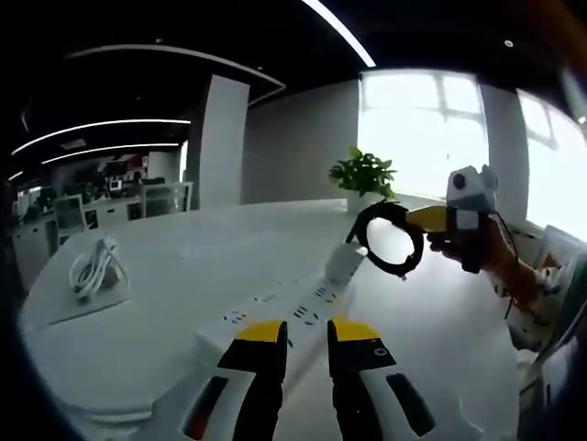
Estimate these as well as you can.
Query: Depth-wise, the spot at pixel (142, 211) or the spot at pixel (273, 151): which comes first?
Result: the spot at pixel (142, 211)
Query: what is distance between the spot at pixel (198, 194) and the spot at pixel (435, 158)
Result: approximately 9.8 ft
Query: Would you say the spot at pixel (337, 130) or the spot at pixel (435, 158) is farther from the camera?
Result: the spot at pixel (337, 130)
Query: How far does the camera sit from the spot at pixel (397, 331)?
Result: approximately 0.6 ft
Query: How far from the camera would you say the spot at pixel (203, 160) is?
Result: approximately 7.5 ft
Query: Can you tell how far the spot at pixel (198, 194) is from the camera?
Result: approximately 7.7 ft
